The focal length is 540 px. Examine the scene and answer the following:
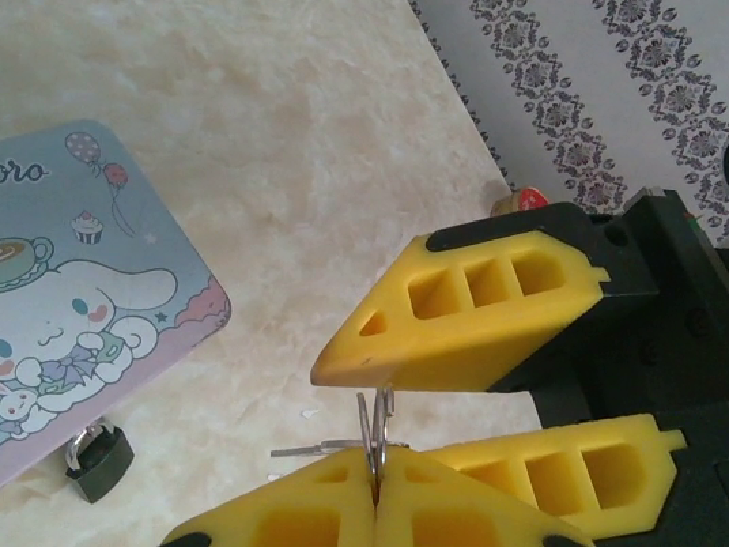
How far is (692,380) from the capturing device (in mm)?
117

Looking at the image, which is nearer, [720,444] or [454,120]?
[720,444]

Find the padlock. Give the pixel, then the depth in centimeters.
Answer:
(98, 456), 26.8 centimeters

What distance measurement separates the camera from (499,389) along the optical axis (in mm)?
164

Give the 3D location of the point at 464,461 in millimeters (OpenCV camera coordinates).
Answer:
(18, 35, 98)

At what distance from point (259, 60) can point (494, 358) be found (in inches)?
16.85

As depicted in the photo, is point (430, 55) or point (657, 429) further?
point (430, 55)

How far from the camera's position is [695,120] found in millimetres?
610

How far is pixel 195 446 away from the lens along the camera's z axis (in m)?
0.33

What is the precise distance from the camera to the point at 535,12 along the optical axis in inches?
26.85

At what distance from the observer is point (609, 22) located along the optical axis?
2.076 ft

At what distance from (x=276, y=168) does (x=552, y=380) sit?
34.2cm

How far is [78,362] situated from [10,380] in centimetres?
2.6

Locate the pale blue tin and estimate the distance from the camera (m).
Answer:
(41, 290), 0.236 m

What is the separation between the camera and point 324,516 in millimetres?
71

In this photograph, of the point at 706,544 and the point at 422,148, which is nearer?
the point at 706,544

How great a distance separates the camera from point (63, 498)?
276mm

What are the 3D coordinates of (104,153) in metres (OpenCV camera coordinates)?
(-0.133, -0.062, 0.275)

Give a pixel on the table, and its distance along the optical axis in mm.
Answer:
(259, 155), 444 mm

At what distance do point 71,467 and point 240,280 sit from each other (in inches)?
6.59
